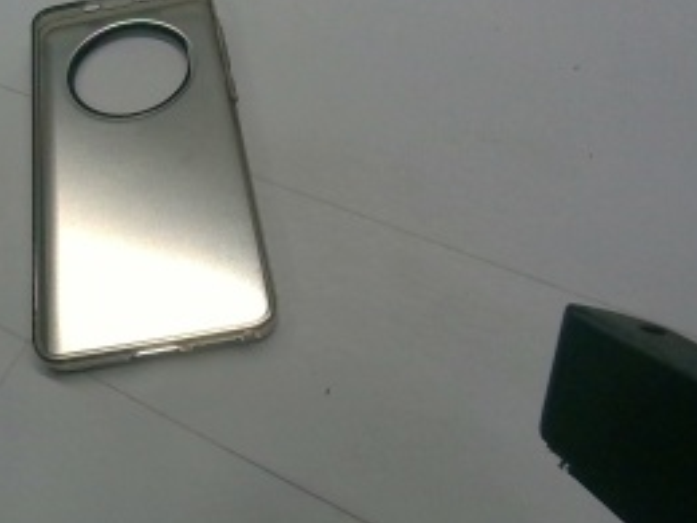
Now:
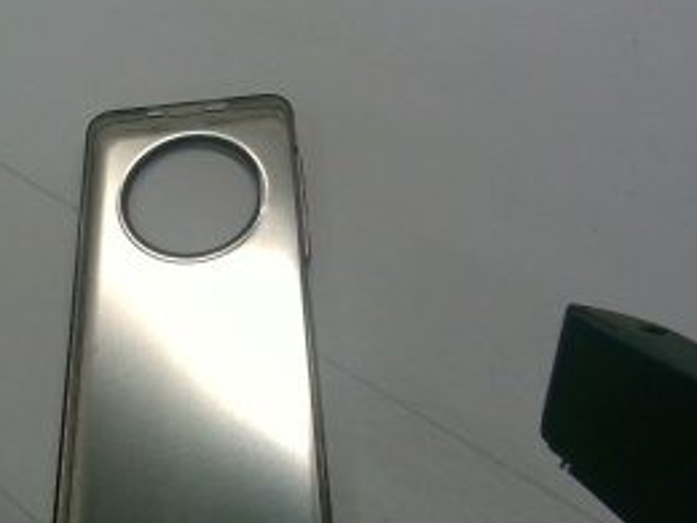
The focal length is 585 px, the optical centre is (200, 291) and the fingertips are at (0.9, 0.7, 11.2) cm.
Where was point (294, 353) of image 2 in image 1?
[228, 173]
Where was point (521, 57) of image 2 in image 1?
out of view
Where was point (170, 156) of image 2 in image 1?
[107, 45]
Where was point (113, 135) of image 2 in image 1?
[55, 30]
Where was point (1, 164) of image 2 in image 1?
out of view
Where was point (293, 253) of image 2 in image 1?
[221, 100]
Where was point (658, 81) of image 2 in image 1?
out of view
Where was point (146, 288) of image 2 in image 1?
[96, 143]
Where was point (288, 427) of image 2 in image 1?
[230, 227]
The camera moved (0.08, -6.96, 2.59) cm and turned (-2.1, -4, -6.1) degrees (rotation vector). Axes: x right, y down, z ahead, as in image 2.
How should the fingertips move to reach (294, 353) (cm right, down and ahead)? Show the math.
In image 1: (228, 173)
Lens distortion: small
With the camera's turn undone = (228, 173) rotated by (2.1, 4, 6.1) degrees = (283, 156)
Shift in y = 156 - 353 = -197 px
Pixels from centre = 156 - 291 = -135 px
Depth = (focal length · move down - pixels from centre · move ahead) / shift = (585 · (-6.96) - (-135) · 2.59) / (-197) = (-4071.6 - (-349.65)) / (-197) = -3721.95 / (-197) = 18.9 cm
Right of the camera = (x - centre x) · depth / focal length = (294 - 200) · 18.9 / 585 = 3.0 cm
Down from the camera = (y - centre y) · depth / focal length = (353 - 291) · 18.9 / 585 = 2.0 cm
Offset = (right, down, depth) - fingertips = (3.0, 2.0, 18.9) - (0.9, 0.7, 11.2) = (2.1, 1.3, 7.7) cm
Between the fingers? no
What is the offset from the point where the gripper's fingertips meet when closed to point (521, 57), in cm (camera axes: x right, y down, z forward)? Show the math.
In image 1: out of view, so can't triangulate
Depth by eye ≈ 22.9 cm
Right of the camera ≈ 12.7 cm
Down from the camera ≈ -9.3 cm
Offset = (right, down, depth) - fingertips = (12.7, -9.3, 22.9) - (0.9, 0.7, 11.2) = (11.8, -10.0, 11.7) cm
Between the fingers? no
